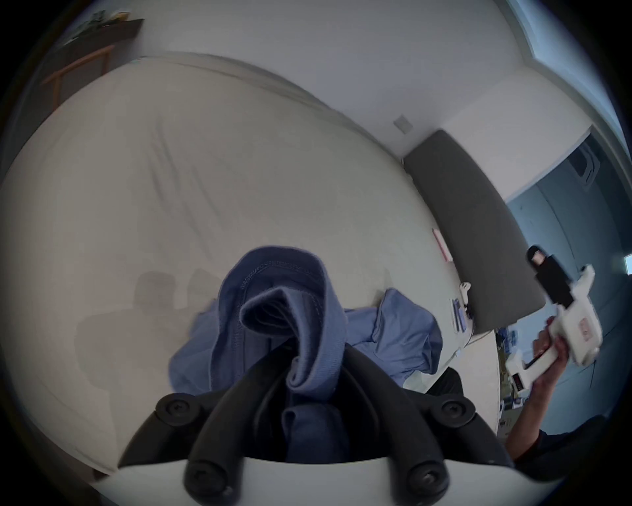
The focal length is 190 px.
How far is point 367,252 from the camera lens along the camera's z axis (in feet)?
1.398

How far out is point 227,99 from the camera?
40.1 cm

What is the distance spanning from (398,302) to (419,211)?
30.53 inches

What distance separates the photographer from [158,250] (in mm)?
177

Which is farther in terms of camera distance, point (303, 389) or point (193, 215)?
point (193, 215)

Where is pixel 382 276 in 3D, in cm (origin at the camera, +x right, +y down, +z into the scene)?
(15.5, 5.4, 42.0)

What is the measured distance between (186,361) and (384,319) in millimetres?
329

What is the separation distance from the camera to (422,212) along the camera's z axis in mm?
990

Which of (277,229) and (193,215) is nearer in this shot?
(193,215)

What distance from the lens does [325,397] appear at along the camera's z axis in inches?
2.71

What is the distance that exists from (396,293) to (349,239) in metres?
0.159

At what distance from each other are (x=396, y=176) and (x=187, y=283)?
113.4 centimetres

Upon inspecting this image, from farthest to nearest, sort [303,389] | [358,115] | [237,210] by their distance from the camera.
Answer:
1. [358,115]
2. [237,210]
3. [303,389]

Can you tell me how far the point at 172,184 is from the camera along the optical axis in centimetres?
21.8

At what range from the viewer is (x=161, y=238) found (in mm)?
184

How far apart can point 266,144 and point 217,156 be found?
0.147m

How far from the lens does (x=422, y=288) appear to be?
53.5 centimetres

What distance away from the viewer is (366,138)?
1.038 meters

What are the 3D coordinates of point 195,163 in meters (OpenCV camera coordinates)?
(-0.210, -0.157, 0.256)

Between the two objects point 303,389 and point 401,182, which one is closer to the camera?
point 303,389

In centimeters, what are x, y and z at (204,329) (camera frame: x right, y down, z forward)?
(-11.9, 8.1, 16.7)

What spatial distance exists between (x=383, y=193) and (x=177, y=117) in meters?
0.718

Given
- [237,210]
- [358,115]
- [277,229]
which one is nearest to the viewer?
[237,210]
